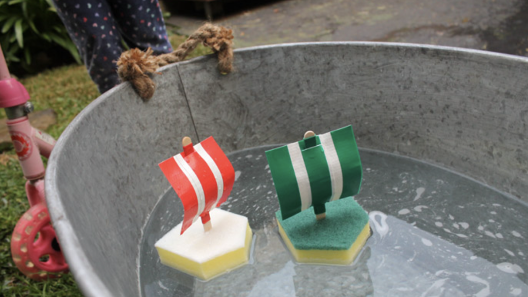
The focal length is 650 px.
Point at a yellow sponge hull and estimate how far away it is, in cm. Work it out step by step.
Pixel: (208, 246)
Opposite edges: (160, 258), (251, 236)
Span in pixels = √((251 − 160)² + (258 − 236)²) = 94 px
Real span ≈ 8.7 cm
Depth = focal length × real span ÷ span in pixels = 650 × 8.7 ÷ 94 = 60.2 cm
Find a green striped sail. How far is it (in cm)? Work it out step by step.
Pixel: (315, 170)
Opposite edges: (276, 191), (357, 149)
Span in pixels = √((357 − 276)² + (191 − 149)²) = 91 px
Real span ≈ 8.1 cm
Depth = focal length × real span ÷ span in pixels = 650 × 8.1 ÷ 91 = 57.9 cm
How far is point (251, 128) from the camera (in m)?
0.793
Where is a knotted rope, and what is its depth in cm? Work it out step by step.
Pixel: (150, 62)
Opposite edges: (119, 76), (232, 37)
Span in pixels = √((232 − 119)² + (76 − 37)²) = 120 px
Real span ≈ 12.9 cm
Depth = focal length × real span ÷ span in pixels = 650 × 12.9 ÷ 120 = 69.9 cm
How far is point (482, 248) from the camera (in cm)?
59.2
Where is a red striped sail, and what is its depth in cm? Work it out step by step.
Pixel: (200, 179)
Opposite edges: (182, 233), (203, 141)
Span in pixels = √((203 − 182)² + (233 − 141)²) = 94 px
Real span ≈ 8.5 cm
Depth = focal length × real span ÷ span in pixels = 650 × 8.5 ÷ 94 = 58.8 cm
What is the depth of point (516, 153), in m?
0.636
